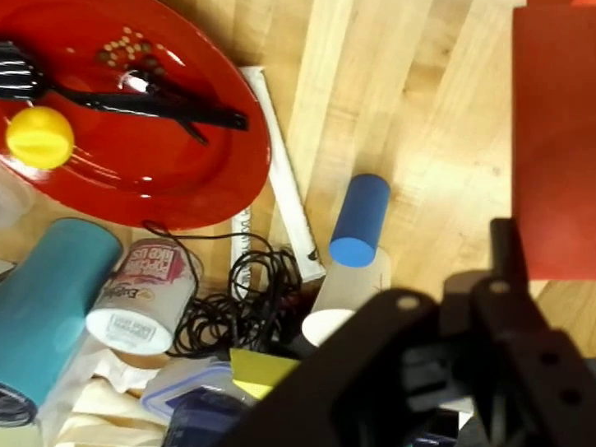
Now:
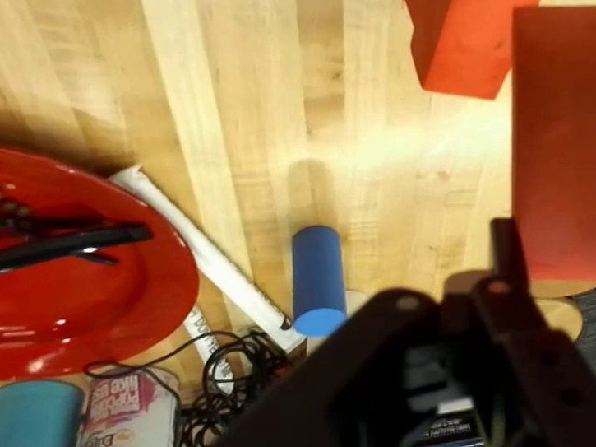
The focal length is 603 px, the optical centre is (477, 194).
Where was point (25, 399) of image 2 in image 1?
[77, 236]
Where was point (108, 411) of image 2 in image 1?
[140, 270]
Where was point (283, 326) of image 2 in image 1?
[310, 255]
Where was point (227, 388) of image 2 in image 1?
[239, 295]
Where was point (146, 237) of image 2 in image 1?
[242, 127]
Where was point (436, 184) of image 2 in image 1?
[487, 176]
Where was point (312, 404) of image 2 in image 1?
on the gripper
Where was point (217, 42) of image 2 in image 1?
out of view
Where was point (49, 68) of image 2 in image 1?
out of view
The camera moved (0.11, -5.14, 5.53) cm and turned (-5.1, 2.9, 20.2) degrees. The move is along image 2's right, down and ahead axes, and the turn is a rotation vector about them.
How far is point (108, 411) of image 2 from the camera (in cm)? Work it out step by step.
Match in image 1: (140, 270)
Lens distortion: small
Corrected for the turn = (140, 270) rotated by (5.1, -2.9, -20.2) degrees = (144, 337)
Shift in y = 337 − 411 = -74 px
Pixels from centre = 337 − 194 = 143 px
Depth = (focal length × move down − pixels from centre × move ahead) ÷ shift = (603 × (-5.14) − 143 × 5.53) ÷ (-74) = (-3099.42 − 790.79) ÷ (-74) = -3890.21 ÷ (-74) = 52.6 cm
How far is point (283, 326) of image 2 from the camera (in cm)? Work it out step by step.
Match in image 1: (310, 255)
Lens distortion: small
Corrected for the turn = (310, 255) rotated by (5.1, -2.9, -20.2) degrees = (301, 262)
Shift in y = 262 − 326 = -64 px
Pixels from centre = 262 − 194 = 68 px
Depth = (focal length × move down − pixels from centre × move ahead) ÷ shift = (603 × (-5.14) − 68 × 5.53) ÷ (-64) = (-3099.42 − 376.04) ÷ (-64) = -3475.46 ÷ (-64) = 54.3 cm
